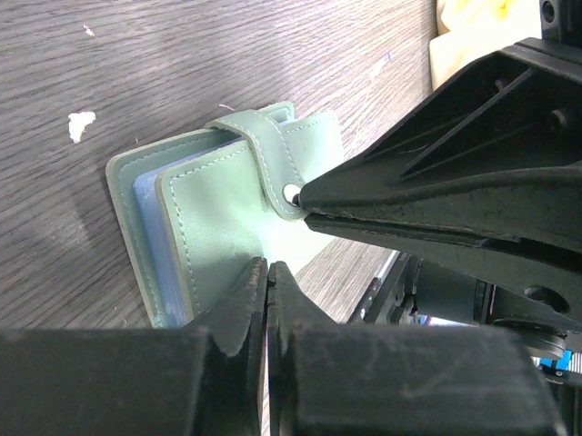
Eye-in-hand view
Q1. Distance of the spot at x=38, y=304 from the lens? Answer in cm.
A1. The camera is 10.5 centimeters from the spot at x=38, y=304.

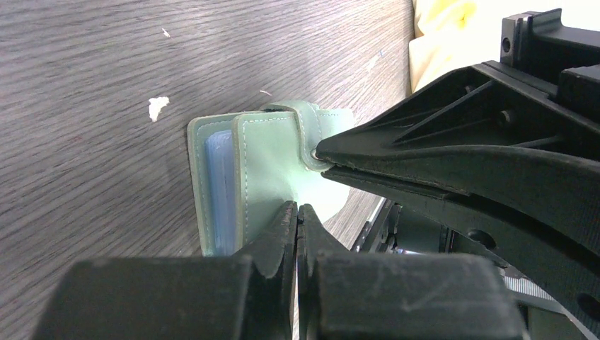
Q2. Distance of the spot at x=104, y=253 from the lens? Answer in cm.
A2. The camera is 10.1 centimeters from the spot at x=104, y=253.

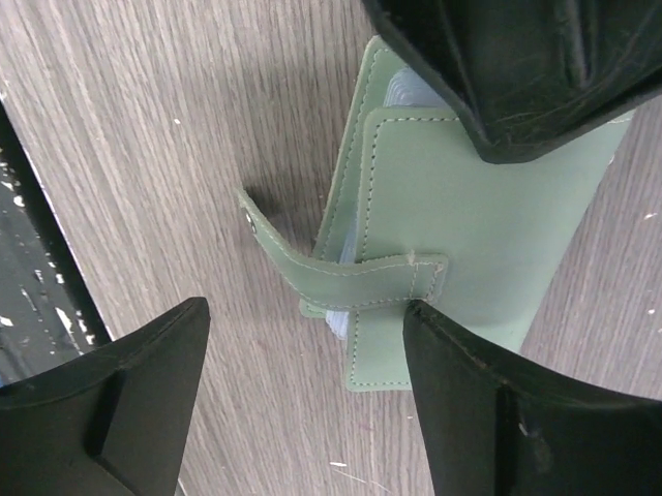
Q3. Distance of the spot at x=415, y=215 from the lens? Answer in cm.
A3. The camera is 12.8 centimeters from the spot at x=415, y=215.

